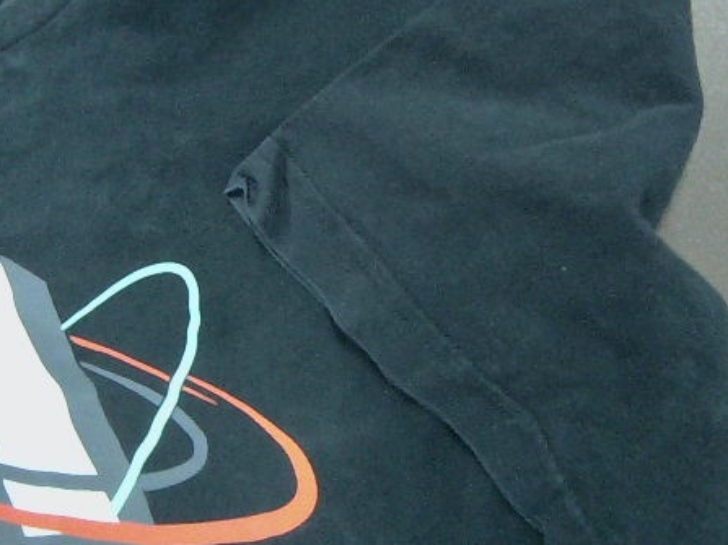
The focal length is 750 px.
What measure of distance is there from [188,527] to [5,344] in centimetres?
9.5

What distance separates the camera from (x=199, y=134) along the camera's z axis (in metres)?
0.262

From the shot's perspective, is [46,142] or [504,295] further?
[46,142]

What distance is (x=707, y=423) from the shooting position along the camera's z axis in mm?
190

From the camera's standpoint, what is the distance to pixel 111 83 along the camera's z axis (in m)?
0.270

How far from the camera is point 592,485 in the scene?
8.06 inches

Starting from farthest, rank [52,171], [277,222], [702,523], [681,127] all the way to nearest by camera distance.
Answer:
[52,171]
[277,222]
[681,127]
[702,523]

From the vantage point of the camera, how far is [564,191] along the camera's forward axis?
202 millimetres

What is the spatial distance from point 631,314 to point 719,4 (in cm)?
10.4

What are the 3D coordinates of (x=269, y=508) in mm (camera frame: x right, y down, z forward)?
(-31, 77, 253)

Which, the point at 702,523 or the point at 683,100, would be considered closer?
the point at 702,523

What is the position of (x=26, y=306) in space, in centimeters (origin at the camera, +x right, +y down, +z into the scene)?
(-12.2, 1.2, 27.7)

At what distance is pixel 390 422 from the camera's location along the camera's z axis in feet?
0.798

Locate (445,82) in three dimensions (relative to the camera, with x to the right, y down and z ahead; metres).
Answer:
(0.026, -0.060, 0.235)

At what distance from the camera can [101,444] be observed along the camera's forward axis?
269mm

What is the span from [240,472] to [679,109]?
180mm

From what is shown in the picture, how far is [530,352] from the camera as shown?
213mm

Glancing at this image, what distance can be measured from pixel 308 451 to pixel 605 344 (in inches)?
4.09

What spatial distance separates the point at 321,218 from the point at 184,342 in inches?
2.58

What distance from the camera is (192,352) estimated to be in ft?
0.858

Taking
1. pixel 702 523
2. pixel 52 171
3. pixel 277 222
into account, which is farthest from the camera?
pixel 52 171

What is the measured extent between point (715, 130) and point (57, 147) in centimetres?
22.4

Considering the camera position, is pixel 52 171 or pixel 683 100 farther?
pixel 52 171
